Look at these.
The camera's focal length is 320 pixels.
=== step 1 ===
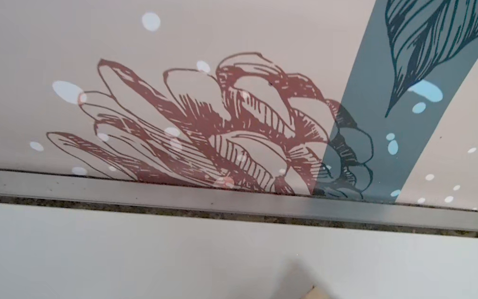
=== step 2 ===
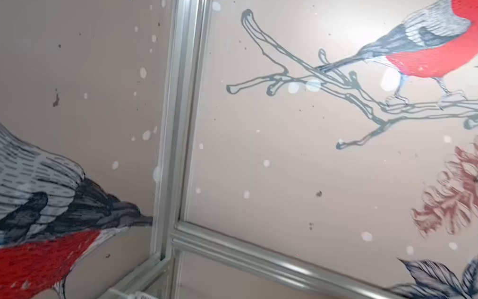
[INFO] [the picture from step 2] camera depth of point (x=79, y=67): 36.9 cm
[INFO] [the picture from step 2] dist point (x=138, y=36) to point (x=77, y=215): 21.2 cm
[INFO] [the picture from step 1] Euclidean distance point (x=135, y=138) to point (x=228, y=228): 10.0 cm
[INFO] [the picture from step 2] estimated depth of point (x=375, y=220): 45.9 cm
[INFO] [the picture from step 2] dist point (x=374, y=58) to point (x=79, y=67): 35.0 cm
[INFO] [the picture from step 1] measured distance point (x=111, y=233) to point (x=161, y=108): 9.4 cm
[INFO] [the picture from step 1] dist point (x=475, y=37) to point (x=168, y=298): 26.2 cm
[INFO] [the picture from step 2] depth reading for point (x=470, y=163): 39.8 cm
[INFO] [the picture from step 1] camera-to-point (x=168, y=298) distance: 22.6 cm
